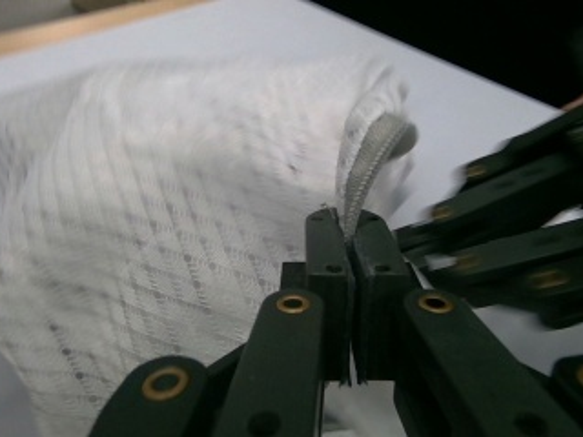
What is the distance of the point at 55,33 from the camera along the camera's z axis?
38.7 centimetres

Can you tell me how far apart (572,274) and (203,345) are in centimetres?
11.8

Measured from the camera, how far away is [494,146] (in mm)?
319

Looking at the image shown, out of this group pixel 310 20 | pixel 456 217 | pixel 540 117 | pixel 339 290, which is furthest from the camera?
pixel 310 20

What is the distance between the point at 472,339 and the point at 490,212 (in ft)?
0.259

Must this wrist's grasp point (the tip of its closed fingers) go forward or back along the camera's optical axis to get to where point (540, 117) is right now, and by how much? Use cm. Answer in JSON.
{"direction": "forward", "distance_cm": 23.6}

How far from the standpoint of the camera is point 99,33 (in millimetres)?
374

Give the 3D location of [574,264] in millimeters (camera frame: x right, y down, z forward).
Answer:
(73, 12, 100)

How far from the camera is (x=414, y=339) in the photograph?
0.065 meters

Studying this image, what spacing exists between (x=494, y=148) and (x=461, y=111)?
0.051m

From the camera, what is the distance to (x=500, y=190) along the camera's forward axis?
13.0cm

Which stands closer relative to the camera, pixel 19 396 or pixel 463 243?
pixel 463 243

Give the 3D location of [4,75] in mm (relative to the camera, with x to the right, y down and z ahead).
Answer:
(-225, -112, 314)

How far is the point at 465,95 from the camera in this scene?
0.369 metres

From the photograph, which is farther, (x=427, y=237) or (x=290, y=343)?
(x=427, y=237)

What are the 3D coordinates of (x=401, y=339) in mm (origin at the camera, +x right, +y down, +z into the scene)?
(21, 23, 74)

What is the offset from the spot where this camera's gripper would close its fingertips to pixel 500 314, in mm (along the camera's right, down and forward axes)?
(101, 44, 98)

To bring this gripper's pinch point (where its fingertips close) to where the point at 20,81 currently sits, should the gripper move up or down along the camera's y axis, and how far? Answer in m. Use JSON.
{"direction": "up", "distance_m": 0.115}

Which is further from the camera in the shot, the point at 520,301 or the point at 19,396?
the point at 19,396

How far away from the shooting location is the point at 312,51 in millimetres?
393

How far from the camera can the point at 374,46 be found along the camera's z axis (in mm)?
417

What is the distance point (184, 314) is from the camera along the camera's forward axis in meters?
0.146

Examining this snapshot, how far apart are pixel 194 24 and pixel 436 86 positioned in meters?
0.251

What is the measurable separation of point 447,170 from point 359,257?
0.772 feet

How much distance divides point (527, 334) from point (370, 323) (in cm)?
17.2

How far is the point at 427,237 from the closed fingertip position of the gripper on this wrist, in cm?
4.3

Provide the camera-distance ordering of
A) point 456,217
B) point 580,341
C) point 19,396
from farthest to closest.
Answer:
point 580,341 → point 19,396 → point 456,217
